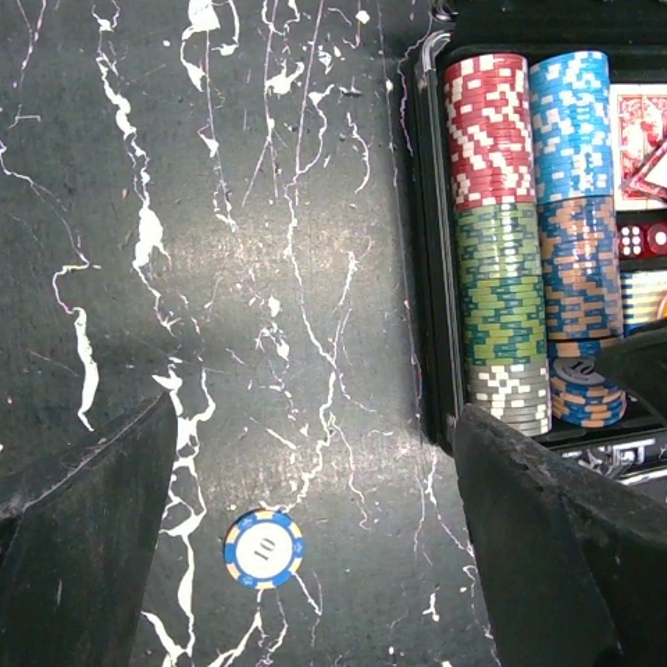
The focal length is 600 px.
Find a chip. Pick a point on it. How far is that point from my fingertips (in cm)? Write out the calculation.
Where the fingertips would meet: at (310, 411), depth: about 14.9 cm
Chip: at (263, 541), depth: about 30.0 cm
Forward = object depth - fingertip depth = 30.0 - 14.9 = 15.1 cm
Right of the fingertips: about -2.6 cm
Down from the fingertips: about 8.3 cm
Total distance = sqrt(forward^2 + right^2 + down^2) = sqrt(15.1^2 + (-2.6)^2 + 8.3^2) = 17.4 cm
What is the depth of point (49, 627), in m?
0.082
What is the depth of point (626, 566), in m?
0.066
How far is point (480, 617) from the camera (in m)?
0.332
